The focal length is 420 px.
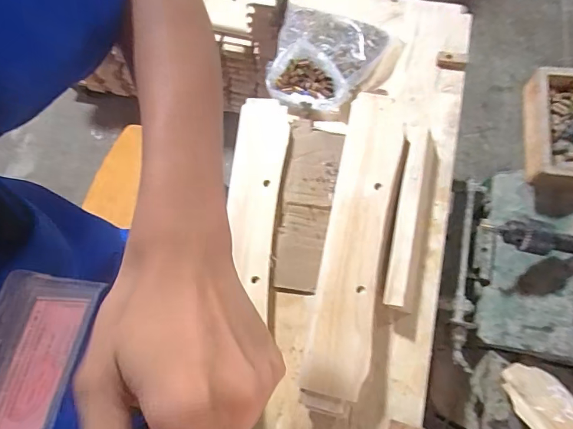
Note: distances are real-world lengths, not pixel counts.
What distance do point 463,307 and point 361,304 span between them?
230 mm

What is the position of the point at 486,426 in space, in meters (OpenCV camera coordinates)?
(0.326, 0.347, 0.692)

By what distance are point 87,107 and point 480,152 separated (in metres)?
1.503

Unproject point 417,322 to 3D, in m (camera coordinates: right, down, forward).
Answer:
(0.198, 0.163, 0.641)

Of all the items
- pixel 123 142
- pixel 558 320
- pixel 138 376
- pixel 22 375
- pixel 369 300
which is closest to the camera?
pixel 138 376

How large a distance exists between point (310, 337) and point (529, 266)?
411 mm

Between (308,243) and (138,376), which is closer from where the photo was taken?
(138,376)

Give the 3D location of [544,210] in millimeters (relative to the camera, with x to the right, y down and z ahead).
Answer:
(436, -7, 717)

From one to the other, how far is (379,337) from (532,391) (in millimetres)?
270

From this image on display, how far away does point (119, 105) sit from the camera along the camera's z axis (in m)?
1.596

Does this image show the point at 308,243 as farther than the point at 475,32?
No

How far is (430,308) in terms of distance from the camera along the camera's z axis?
0.656 m

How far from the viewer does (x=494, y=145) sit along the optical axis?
1.581 metres

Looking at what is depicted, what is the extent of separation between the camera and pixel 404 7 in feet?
2.764

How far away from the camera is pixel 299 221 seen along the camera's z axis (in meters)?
0.687

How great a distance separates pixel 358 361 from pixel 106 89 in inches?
54.24

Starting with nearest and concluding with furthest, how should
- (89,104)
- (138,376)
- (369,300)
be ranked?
(138,376), (369,300), (89,104)

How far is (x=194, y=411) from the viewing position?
146mm

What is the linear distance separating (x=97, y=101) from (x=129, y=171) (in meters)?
0.702

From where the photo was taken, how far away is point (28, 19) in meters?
0.226

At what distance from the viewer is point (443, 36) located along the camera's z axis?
0.801m

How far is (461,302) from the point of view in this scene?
713 millimetres

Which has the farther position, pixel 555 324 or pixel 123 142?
pixel 123 142
